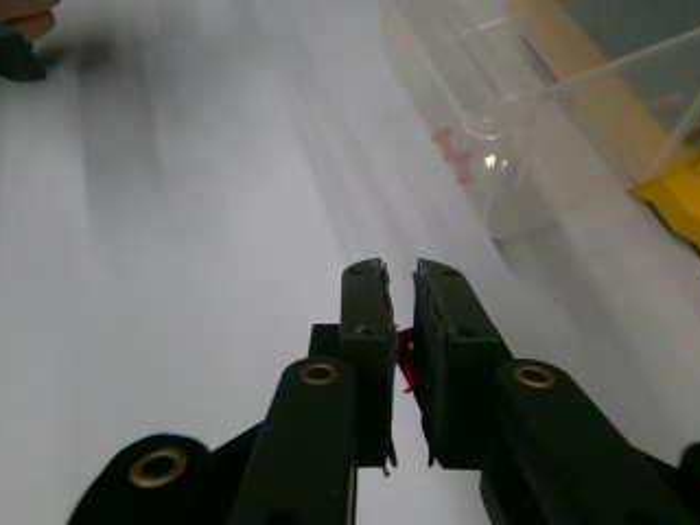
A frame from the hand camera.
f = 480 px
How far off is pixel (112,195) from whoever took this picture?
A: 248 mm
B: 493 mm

A

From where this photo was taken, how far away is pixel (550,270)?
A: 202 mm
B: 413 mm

A

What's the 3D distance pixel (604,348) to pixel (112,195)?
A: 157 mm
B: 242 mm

B

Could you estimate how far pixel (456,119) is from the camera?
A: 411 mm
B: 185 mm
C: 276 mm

B

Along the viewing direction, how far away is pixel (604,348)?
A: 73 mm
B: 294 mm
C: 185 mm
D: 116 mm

C

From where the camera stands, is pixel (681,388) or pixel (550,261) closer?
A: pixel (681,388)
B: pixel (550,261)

A

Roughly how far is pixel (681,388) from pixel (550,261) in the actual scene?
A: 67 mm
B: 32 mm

A

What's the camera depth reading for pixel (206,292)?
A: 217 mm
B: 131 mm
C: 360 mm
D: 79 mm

A

